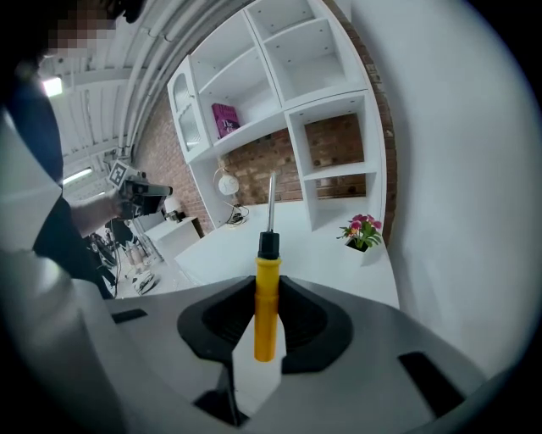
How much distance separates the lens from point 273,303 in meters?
0.09

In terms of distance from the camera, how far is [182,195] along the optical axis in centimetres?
159.4

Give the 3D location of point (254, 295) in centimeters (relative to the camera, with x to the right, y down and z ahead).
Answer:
(-1.4, 6.8, 9.6)

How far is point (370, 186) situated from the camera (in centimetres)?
45.0

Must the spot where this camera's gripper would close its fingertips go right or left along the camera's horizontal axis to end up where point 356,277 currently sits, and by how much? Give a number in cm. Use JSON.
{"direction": "right", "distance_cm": 25.1}

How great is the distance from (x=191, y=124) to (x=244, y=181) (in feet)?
1.83

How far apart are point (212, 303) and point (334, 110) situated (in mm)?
627

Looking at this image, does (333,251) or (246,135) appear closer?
(333,251)

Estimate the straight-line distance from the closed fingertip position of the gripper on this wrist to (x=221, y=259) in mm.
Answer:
535

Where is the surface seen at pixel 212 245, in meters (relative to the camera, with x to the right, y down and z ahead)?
(-0.357, 0.189, 0.717)

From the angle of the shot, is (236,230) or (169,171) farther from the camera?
(169,171)

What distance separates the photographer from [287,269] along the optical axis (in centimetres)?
41.1

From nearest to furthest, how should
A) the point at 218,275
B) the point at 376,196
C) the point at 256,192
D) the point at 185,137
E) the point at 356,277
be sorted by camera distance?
the point at 356,277, the point at 376,196, the point at 218,275, the point at 185,137, the point at 256,192

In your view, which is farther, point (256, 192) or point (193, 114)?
point (256, 192)

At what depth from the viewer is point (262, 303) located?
3.60 inches

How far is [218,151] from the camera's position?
0.74 m

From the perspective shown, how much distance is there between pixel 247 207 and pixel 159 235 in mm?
1348

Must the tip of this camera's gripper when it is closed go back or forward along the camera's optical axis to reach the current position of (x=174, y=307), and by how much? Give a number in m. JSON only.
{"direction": "back", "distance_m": 0.060}

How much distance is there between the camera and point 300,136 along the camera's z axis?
47.5 centimetres

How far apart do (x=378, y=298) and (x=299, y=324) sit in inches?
12.65

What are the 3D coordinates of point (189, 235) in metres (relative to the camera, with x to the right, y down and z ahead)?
(-1.104, 0.284, 1.532)

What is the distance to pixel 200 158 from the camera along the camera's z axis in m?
0.74

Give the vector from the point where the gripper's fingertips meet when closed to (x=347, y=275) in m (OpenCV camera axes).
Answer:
(0.232, 0.127, 0.216)

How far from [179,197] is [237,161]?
1315mm

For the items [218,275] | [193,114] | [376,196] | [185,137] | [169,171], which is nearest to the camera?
[376,196]

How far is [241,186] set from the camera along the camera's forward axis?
104.1cm

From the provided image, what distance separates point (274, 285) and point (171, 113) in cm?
194.5
